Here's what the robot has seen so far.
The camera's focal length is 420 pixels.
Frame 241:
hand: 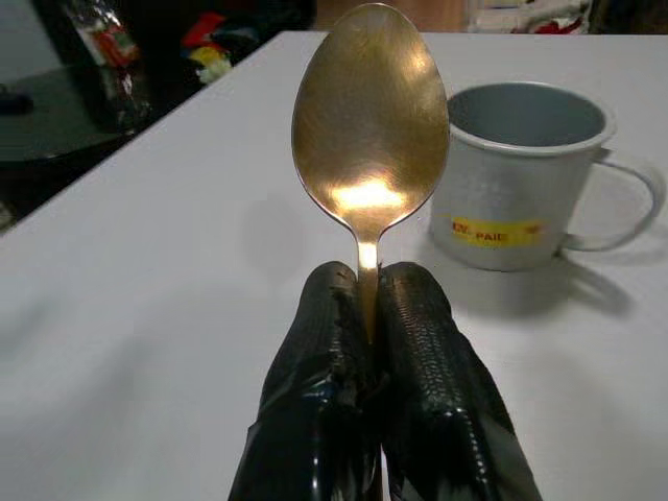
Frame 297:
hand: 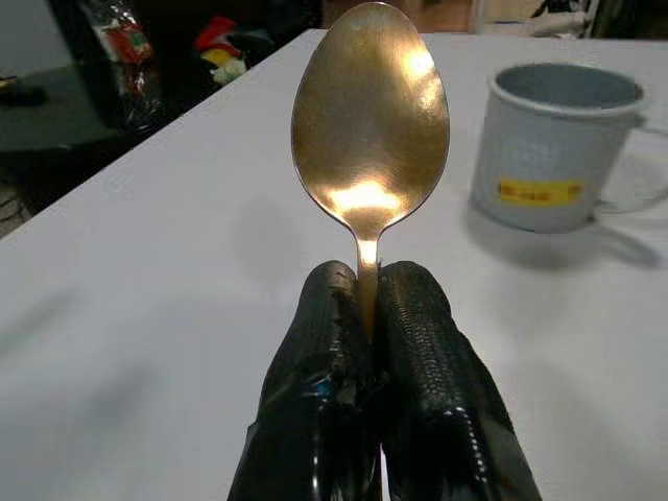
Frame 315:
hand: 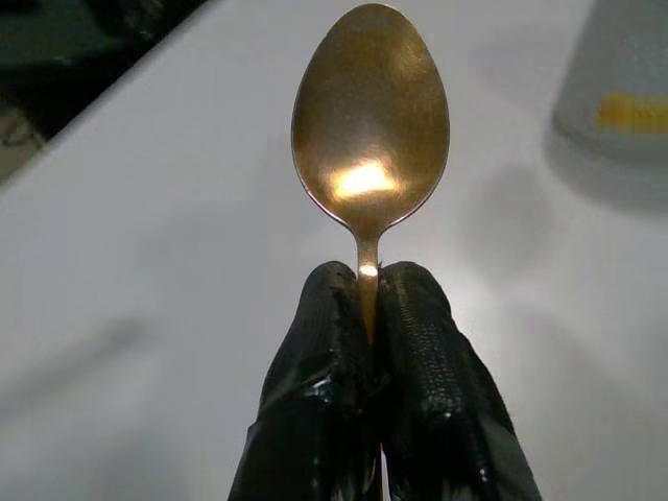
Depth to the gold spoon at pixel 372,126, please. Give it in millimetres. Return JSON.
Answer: {"value_mm": 116}
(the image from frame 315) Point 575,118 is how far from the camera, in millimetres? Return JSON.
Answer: {"value_mm": 228}
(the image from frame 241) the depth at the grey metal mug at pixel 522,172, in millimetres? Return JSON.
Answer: {"value_mm": 188}
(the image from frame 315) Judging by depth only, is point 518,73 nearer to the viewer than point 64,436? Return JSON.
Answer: {"value": false}
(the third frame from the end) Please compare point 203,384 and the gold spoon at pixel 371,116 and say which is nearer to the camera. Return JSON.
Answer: {"value": "gold spoon at pixel 371,116"}
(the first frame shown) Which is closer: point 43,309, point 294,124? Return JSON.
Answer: {"value": "point 294,124"}
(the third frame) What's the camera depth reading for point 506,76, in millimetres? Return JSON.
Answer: {"value_mm": 259}
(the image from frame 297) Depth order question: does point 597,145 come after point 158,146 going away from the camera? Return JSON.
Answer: {"value": false}
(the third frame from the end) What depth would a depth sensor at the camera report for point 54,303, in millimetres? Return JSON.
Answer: {"value_mm": 248}
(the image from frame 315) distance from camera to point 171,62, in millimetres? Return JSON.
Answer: {"value_mm": 317}
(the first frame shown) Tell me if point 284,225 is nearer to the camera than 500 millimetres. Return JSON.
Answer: {"value": true}
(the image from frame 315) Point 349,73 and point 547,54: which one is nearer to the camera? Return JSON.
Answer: {"value": "point 349,73"}
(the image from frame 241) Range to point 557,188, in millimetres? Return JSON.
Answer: {"value_mm": 193}
